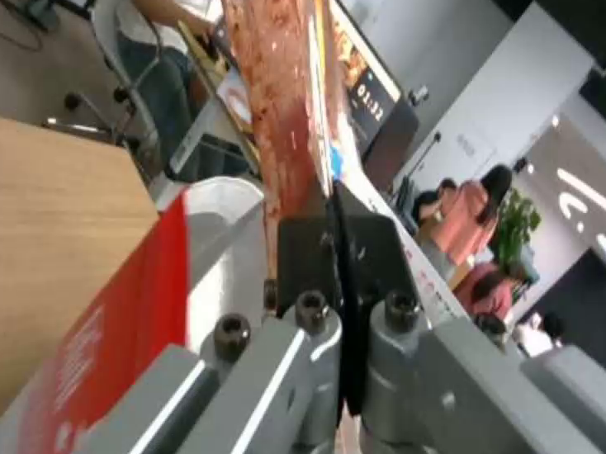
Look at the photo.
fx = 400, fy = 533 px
Compare the tray at pixel [274, 73] with point [187, 26]: which one is closer to the camera?
A. point [187, 26]
B. the tray at pixel [274, 73]
B.

At what distance from the camera does point [49, 286] appear?
A. 48 cm
B. 79 cm
A.

Measure the tray at pixel [274, 73] to point [187, 26], straight line.
A. 95 cm
B. 57 cm
C. 160 cm
D. 34 cm
C.

i need the depth for point [106, 201]
A. 64 cm
B. 31 cm
C. 134 cm
D. 15 cm
A.

Nearer to camera: point [24, 54], or point [72, 7]?
A. point [24, 54]
B. point [72, 7]
A.

i need the depth for point [10, 198]
A. 51 cm
B. 121 cm
C. 186 cm
D. 78 cm
A.

Camera distance of point [297, 62]?
A. 2 cm
B. 7 cm
C. 4 cm
D. 13 cm
D.

